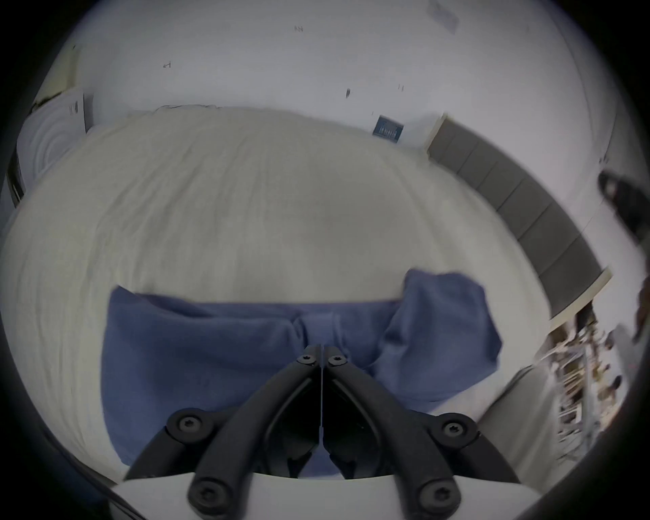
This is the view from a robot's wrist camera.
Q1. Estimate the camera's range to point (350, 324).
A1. 17.4 cm

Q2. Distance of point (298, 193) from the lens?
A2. 27.8 cm

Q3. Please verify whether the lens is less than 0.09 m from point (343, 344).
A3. no

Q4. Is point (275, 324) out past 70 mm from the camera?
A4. yes

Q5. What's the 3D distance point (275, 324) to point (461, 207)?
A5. 67.3 cm

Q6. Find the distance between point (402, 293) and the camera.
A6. 22.6 cm

